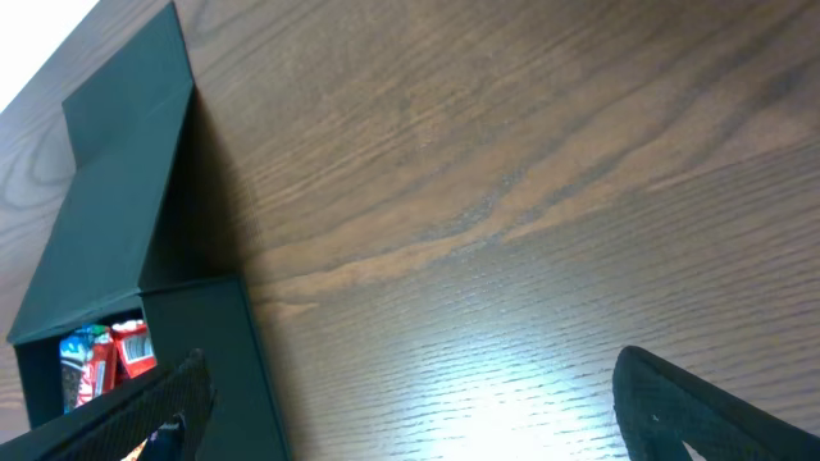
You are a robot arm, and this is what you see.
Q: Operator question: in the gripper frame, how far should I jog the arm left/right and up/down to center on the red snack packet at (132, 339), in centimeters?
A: Left by 21.7 cm and down by 14.4 cm.
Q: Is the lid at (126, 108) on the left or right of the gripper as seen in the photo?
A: Left.
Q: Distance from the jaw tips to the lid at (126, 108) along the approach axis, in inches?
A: 13.0 in.
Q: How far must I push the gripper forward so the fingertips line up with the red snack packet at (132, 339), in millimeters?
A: 186 mm.
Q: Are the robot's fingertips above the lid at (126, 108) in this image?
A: No.
